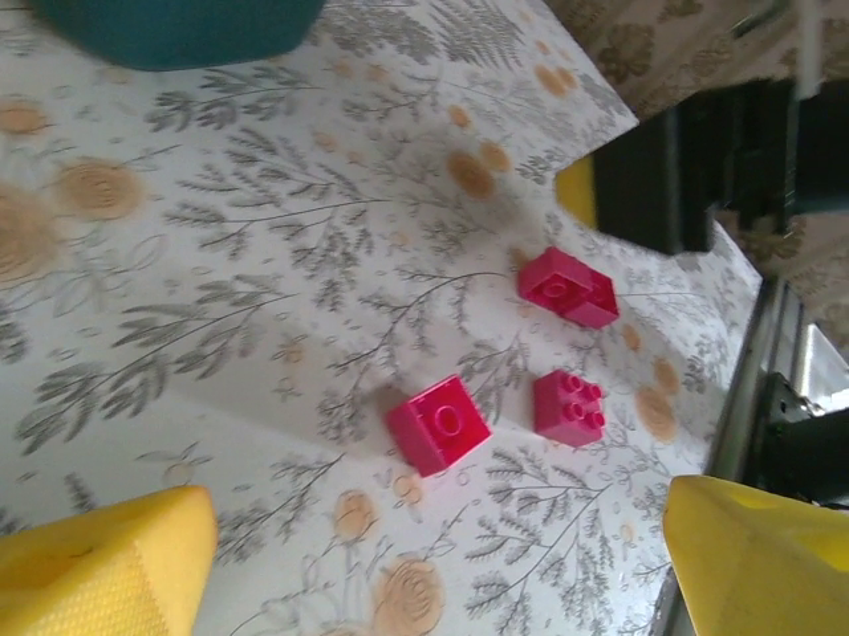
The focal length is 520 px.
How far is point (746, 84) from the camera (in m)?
0.20
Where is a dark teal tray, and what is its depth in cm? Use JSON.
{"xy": [139, 33], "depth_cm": 21.2}
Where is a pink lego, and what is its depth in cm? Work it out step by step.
Location: (438, 424)
Endpoints: (401, 449), (476, 405)
Size in the image = sqrt((476 - 401)**2 + (449 - 405)**2) = 87 px
Physical size ~ 3.7 cm
Depth = focal length * physical size / size in the image = 520 * 3.7 / 87 = 22.1 cm
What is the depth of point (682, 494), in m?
0.09
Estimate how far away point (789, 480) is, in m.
0.38
